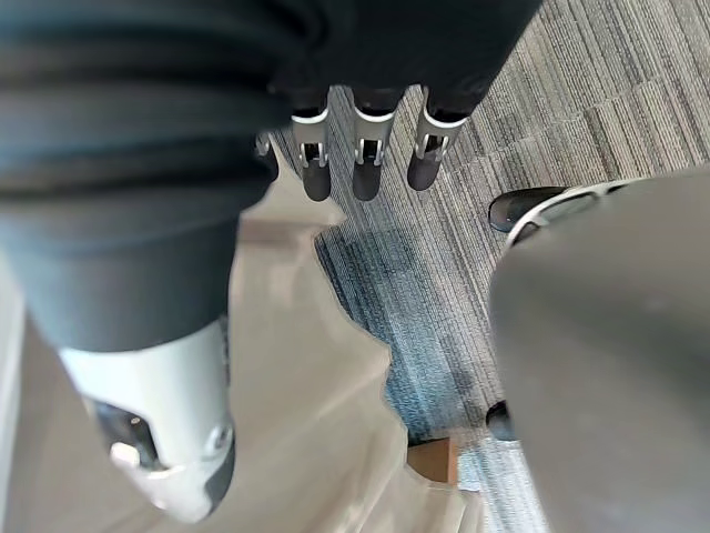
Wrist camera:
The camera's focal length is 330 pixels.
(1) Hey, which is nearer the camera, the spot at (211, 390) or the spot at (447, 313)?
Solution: spot at (211, 390)
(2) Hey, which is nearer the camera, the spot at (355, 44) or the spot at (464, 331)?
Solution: spot at (355, 44)
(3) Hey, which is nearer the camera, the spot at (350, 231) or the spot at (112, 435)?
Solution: spot at (112, 435)
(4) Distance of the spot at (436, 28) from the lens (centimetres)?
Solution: 6.7
